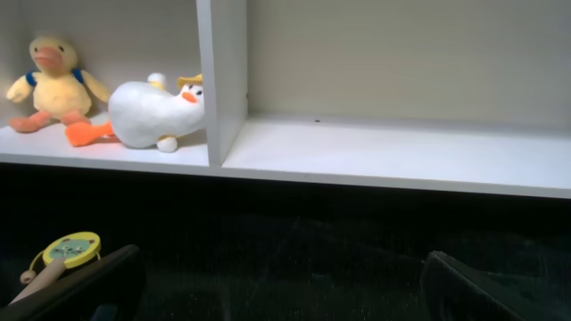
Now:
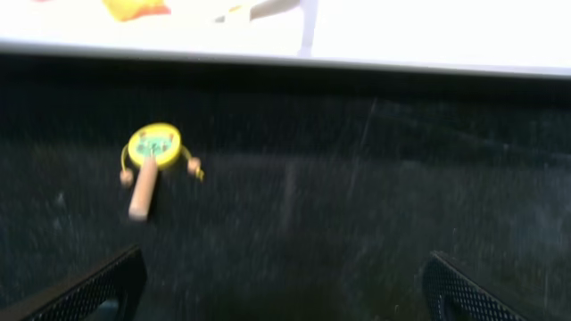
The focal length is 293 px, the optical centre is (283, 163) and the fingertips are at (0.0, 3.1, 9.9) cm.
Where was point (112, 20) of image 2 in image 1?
[69, 146]
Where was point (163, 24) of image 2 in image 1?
[107, 149]
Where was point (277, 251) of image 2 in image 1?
out of view
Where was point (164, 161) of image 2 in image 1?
[71, 264]
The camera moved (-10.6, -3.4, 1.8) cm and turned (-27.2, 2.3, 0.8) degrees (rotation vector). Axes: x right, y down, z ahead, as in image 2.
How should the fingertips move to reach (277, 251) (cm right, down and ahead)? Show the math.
Match in image 1: out of view, so can't triangulate
Depth ≈ 24.1 cm
Right of the camera = (x − centre x) × depth / focal length = (277 − 283) × 24.1 / 293 = -0.5 cm
Down from the camera = (y − centre y) × depth / focal length = (251 − 163) × 24.1 / 293 = 7.2 cm
From the fingertips = (right, down, depth) − fingertips = (-0.5, 7.2, 24.1) − (0.0, 3.1, 9.9) = (-0.5, 4.1, 14.2) cm
Would the fingertips close on that exact spot? no
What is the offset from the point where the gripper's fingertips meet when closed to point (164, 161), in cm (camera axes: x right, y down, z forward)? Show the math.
Match in image 1: (71, 264)
Lens distortion: small
With the camera's turn undone = (71, 264) rotated by (27.2, -2.3, -0.8) degrees = (64, 125)
Disparity in x = 64 − 164 = -100 px
Pixels from centre = 64 − 283 = -219 px
Depth = (focal length × move right − pixels from centre × move ahead) / disparity = (293 × (-10.6) − (-219) × 1.8) / (-100) = (-3105.8 − (-394.2)) / (-100) = -2711.6 / (-100) = 27.1 cm
Right of the camera = (x − centre x) × depth / focal length = (164 − 283) × 27.1 / 293 = -11.0 cm
Down from the camera = (y − centre y) × depth / focal length = (161 − 163) × 27.1 / 293 = -0.2 cm
From the fingertips = (right, down, depth) − fingertips = (-11.0, -0.2, 27.1) − (0.0, 3.1, 9.9) = (-11.0, -3.3, 17.2) cm
Would the fingertips close on that exact spot? no
